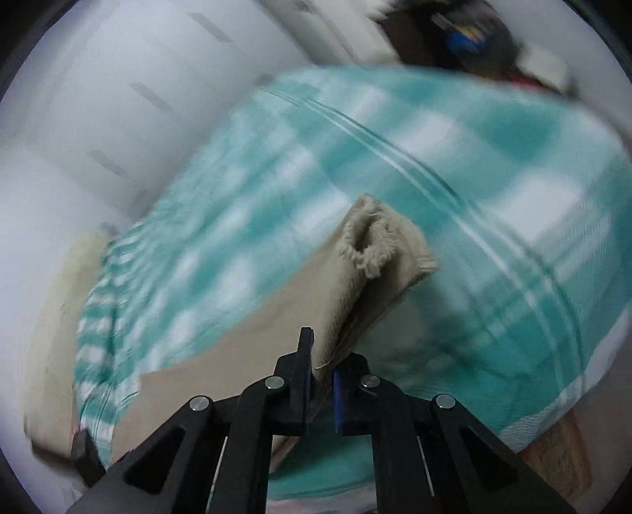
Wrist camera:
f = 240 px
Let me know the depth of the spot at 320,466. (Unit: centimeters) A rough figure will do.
15 cm.
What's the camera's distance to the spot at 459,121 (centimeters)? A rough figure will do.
23 cm.
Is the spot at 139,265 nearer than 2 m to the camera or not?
Yep.
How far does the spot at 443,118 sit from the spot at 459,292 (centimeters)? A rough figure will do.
25 cm.
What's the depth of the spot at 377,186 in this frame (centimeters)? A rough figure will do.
29 cm.
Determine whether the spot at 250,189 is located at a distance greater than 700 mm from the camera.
Nope.
